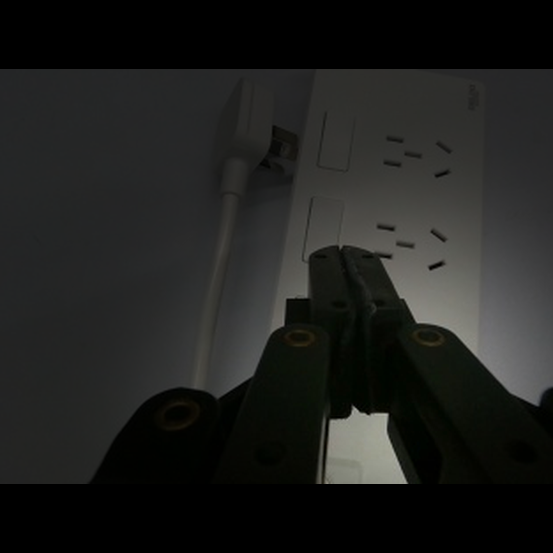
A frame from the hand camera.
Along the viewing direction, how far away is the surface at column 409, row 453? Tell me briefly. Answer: Roughly 7.0 cm.
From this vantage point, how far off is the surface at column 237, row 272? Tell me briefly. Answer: About 18.3 cm from the camera.
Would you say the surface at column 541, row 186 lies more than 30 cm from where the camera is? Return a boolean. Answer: false
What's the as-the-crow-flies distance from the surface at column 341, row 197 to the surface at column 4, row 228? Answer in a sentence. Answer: I'd say 15.6 cm.
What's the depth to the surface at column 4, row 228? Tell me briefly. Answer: Looks like 18.8 cm.
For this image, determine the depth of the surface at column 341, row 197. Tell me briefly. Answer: Roughly 16.6 cm.
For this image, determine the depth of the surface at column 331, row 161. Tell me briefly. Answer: Approximately 17.0 cm.
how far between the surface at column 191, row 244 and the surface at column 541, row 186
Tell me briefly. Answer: Approximately 18.6 cm.
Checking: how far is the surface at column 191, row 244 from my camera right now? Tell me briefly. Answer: Approximately 18.6 cm.
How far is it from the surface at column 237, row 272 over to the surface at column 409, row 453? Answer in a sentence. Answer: I get 12.6 cm.
